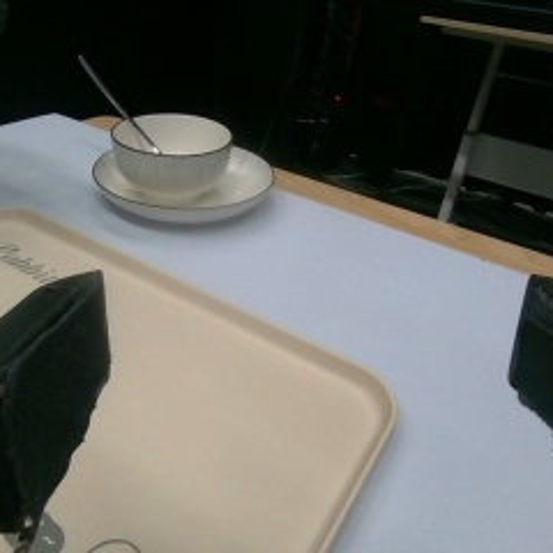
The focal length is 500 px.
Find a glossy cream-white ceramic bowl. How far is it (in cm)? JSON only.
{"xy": [173, 176], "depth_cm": 44.2}
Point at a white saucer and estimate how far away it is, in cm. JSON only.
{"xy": [245, 185], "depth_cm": 50.9}
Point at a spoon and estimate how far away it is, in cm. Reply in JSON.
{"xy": [132, 123], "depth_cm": 49.4}
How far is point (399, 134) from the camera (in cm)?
203.4
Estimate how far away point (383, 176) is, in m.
2.134
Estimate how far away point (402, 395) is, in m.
0.314
